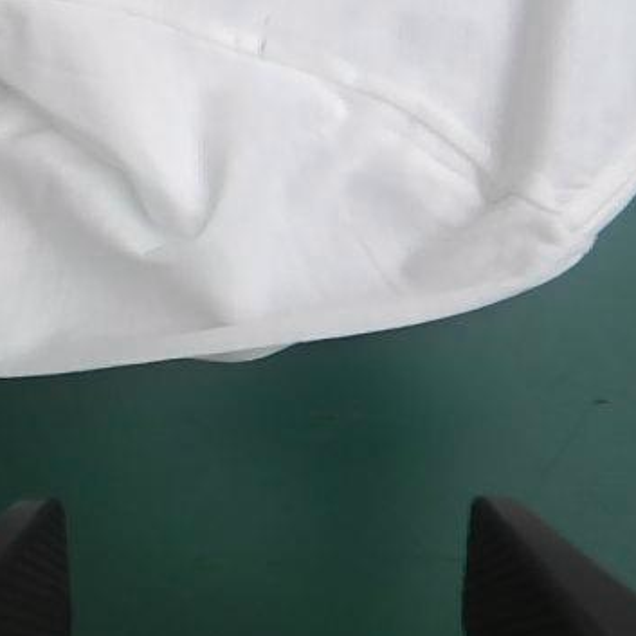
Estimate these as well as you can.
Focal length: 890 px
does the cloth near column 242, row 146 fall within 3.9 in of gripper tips no
